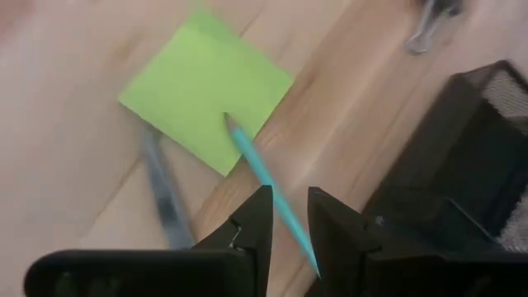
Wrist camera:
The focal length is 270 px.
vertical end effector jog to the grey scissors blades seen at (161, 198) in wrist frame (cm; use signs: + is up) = -2.5
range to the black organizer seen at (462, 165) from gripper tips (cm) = 16.8
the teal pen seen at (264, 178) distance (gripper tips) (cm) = 5.7
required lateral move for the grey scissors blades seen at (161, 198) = left
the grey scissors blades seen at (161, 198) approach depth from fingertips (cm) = 4.0
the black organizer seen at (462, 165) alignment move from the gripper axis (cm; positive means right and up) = [14.0, -2.6]
